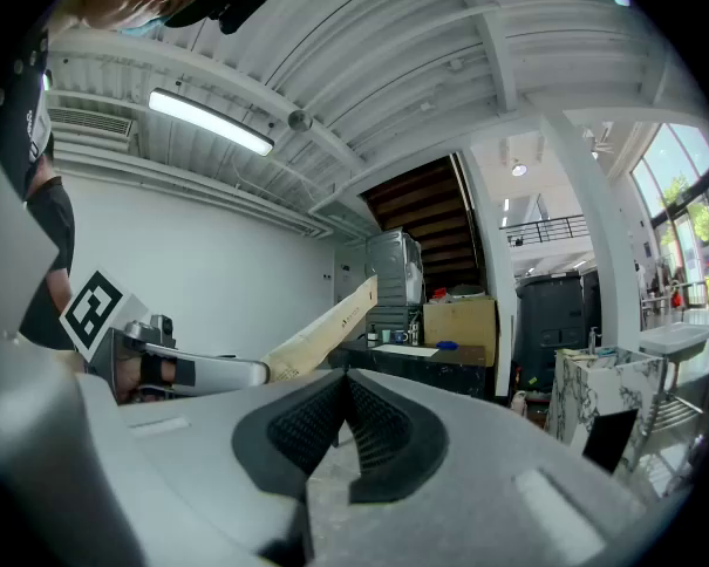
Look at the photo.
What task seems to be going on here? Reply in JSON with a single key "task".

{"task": "handling a long beige paper or cardboard item with a hand-held gripper"}

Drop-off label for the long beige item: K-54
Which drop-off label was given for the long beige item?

Label K-54

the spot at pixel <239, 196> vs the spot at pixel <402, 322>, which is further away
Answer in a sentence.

Between the spot at pixel <239, 196> and the spot at pixel <402, 322>, the more distant from the lens is the spot at pixel <239, 196>.

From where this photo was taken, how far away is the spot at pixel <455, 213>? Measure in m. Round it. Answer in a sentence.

The spot at pixel <455, 213> is at a depth of 2.1m.

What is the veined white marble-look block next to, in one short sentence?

It's next to a white column, on the right side of the view.

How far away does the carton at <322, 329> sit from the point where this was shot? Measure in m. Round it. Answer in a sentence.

Looking through the camera, the carton at <322, 329> is about 0.2m away.

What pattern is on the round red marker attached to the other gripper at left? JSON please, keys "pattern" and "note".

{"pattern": "blocky black-and-white fiducial code", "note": "the marker is square and black and white, not round and red"}

